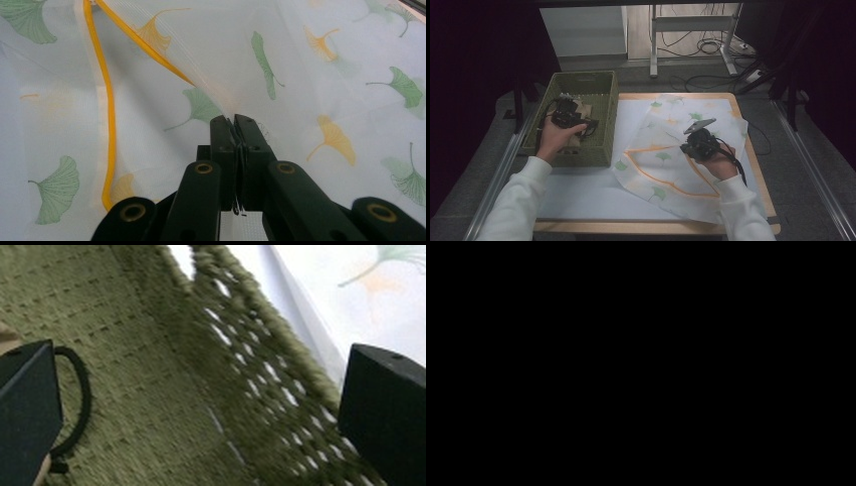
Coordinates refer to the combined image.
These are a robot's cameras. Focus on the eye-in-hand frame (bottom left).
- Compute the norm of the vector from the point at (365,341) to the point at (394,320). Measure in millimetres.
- 37 millimetres
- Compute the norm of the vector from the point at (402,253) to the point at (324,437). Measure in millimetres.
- 262 millimetres
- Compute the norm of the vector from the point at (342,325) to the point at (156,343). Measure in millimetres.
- 142 millimetres
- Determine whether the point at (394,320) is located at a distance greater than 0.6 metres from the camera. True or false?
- false
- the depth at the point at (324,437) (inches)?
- 6.0 inches
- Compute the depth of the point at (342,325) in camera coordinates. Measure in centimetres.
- 30.2 centimetres
